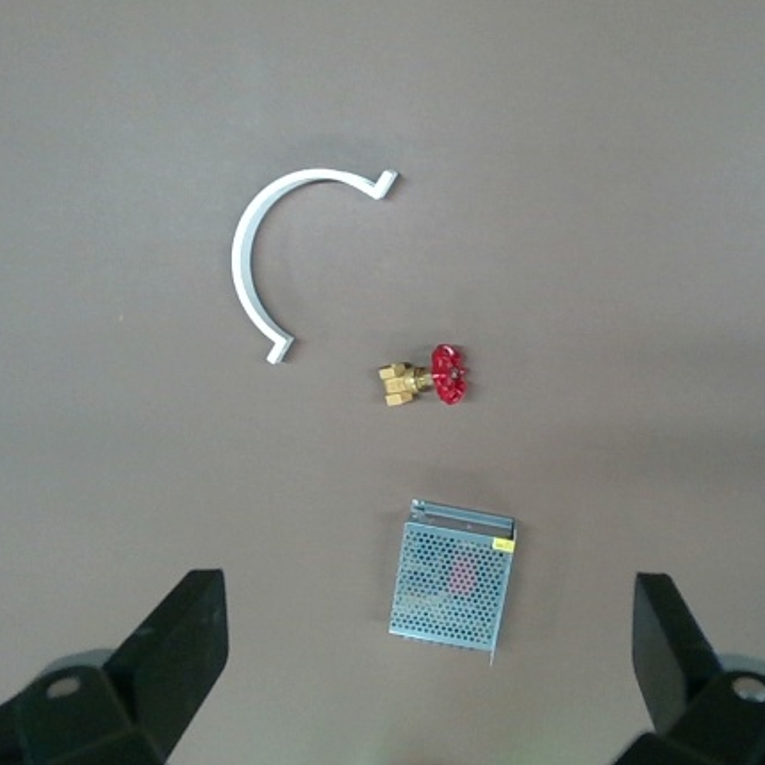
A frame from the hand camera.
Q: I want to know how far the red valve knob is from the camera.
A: About 588 millimeters.
